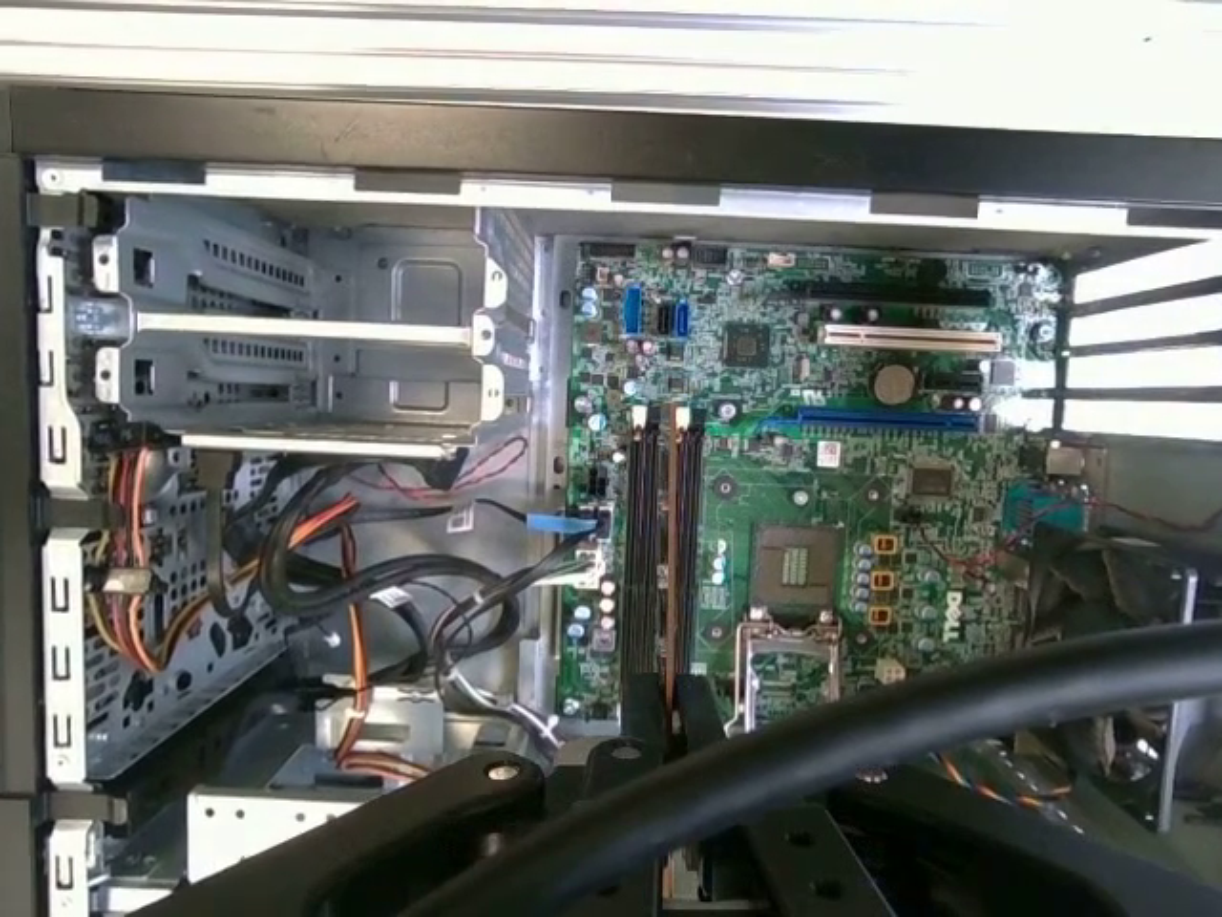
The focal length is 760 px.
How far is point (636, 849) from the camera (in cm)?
7.9
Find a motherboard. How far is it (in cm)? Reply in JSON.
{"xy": [795, 457], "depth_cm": 38.1}
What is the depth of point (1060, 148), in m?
0.21
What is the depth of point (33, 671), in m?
0.23
